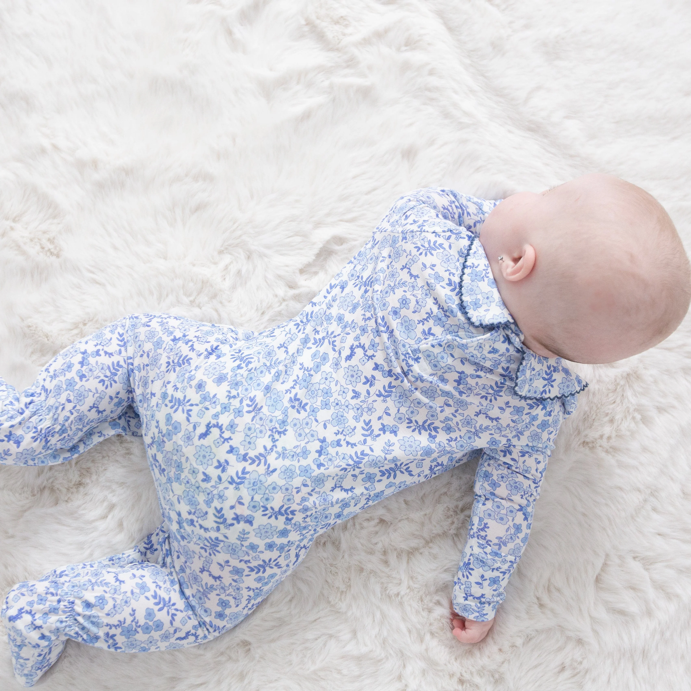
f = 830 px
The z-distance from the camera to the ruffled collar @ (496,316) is 24.0 inches.
